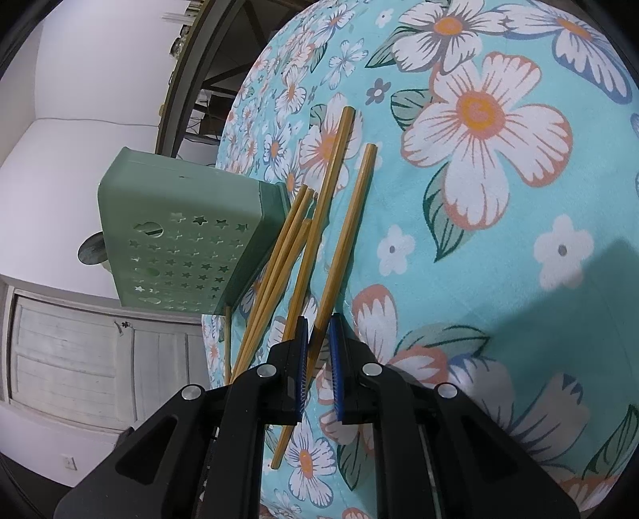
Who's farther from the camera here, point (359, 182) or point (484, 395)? point (359, 182)
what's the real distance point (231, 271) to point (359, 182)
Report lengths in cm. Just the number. 14.9
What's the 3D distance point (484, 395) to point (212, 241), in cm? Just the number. 18.5
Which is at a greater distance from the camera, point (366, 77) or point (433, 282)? point (366, 77)
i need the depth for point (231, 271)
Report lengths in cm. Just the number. 21.1
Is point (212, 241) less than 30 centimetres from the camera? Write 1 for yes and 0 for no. 1
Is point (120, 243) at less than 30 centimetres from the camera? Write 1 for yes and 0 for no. 1
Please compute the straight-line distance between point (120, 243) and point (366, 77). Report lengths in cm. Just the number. 20.3
